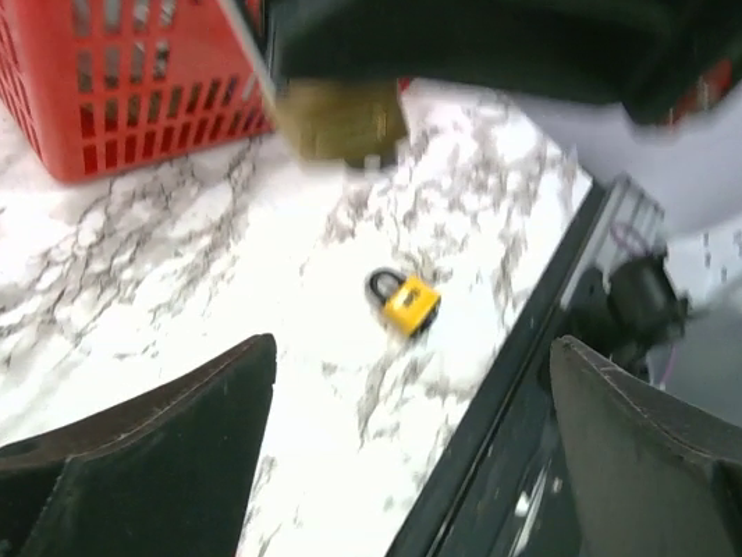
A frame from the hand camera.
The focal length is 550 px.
**1 in of clearance, enough for the small yellow padlock @ (408, 304)?
A. No B. Yes**
A.

**How long is it, the small yellow padlock @ (408, 304)?
A. 2.8 in B. 4.9 in C. 1.6 in**
A.

**Ranking the red basket @ (117, 67) and the small yellow padlock @ (408, 304) by distance from the camera, which comes out farther?
A. the red basket B. the small yellow padlock**
B.

**Length of the straight line joining the small yellow padlock @ (408, 304) and the red basket @ (117, 67)?
A. 1.0 in B. 2.3 in C. 11.0 in D. 5.0 in**
C.

